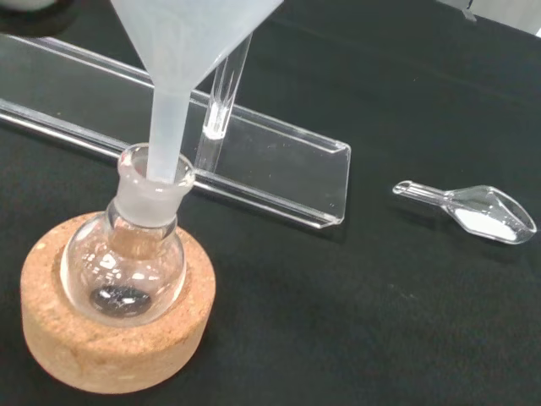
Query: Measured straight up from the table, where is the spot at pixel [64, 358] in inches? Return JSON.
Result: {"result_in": 0.7}
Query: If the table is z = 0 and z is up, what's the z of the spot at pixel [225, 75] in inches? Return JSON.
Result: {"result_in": 2.1}
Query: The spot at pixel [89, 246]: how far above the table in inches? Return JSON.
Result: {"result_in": 1.8}
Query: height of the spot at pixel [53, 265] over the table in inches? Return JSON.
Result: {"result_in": 1.2}
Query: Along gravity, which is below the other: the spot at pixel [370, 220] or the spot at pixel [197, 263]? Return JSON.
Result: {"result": "spot at pixel [370, 220]"}
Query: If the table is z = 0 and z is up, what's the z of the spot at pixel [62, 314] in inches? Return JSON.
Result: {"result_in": 1.2}
